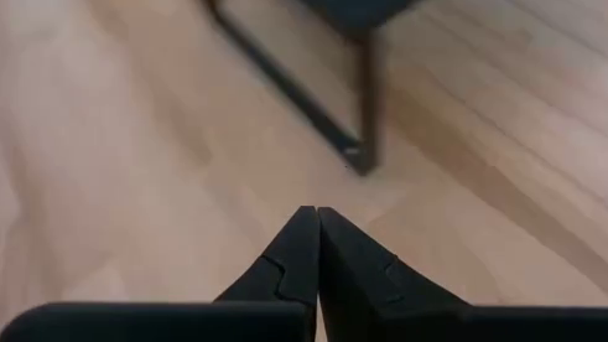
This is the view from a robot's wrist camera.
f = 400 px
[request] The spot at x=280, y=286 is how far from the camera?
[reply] approximately 2.5 inches
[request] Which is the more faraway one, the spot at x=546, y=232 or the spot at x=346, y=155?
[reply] the spot at x=346, y=155
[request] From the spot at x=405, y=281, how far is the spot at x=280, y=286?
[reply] approximately 0.8 inches
